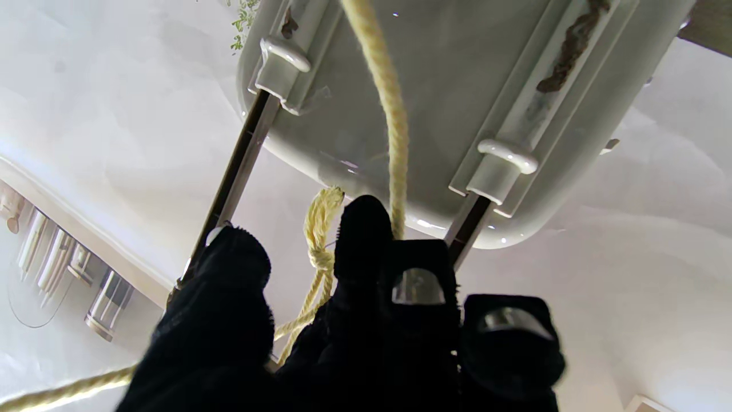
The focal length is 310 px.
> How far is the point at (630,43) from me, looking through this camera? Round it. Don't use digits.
five inches
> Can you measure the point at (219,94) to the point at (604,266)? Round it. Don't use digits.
twenty-one inches
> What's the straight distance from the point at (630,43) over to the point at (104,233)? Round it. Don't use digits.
twenty-four inches
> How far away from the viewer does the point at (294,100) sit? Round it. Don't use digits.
five inches
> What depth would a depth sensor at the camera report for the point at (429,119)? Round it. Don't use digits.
five inches
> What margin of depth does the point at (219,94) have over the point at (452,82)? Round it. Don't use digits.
twelve inches
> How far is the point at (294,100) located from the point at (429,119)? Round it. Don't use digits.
two inches
